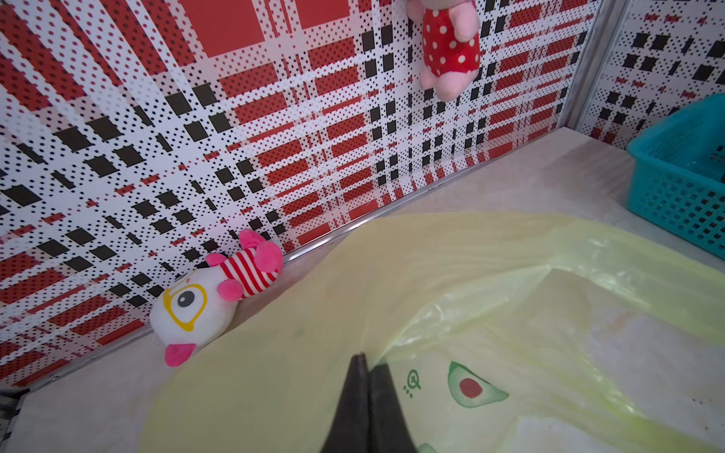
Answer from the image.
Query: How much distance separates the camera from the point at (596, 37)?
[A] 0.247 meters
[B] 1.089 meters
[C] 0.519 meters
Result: C
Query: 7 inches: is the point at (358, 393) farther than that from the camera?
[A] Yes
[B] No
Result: B
